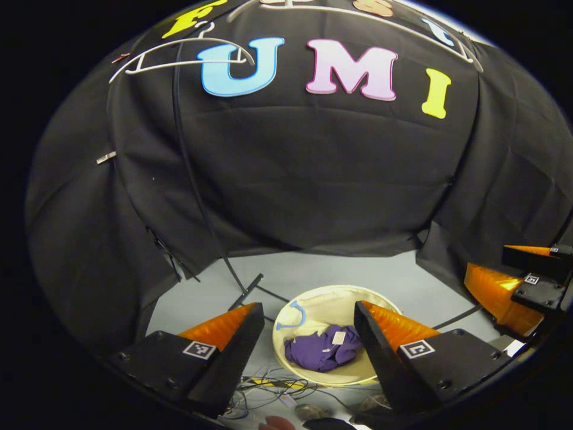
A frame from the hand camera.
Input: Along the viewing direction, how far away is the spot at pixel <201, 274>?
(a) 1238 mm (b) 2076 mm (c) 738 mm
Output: a
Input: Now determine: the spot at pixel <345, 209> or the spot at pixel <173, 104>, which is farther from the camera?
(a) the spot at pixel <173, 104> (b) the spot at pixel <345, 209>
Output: b
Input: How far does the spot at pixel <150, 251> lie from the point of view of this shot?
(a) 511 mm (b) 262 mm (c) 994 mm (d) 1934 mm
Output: c
